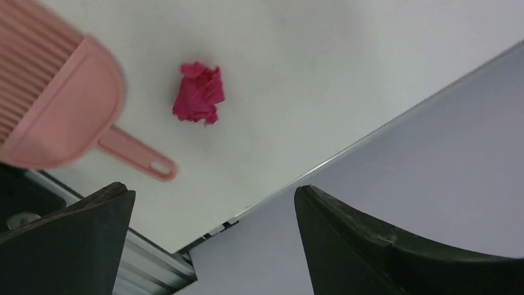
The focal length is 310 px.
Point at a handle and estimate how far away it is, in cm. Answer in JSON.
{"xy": [118, 143], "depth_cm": 26.5}
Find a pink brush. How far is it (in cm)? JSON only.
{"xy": [20, 80], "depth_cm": 21.4}
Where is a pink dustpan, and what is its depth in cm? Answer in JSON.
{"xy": [65, 126], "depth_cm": 24.4}
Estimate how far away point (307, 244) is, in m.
0.130
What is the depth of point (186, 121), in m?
0.274
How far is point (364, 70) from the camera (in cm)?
29.2
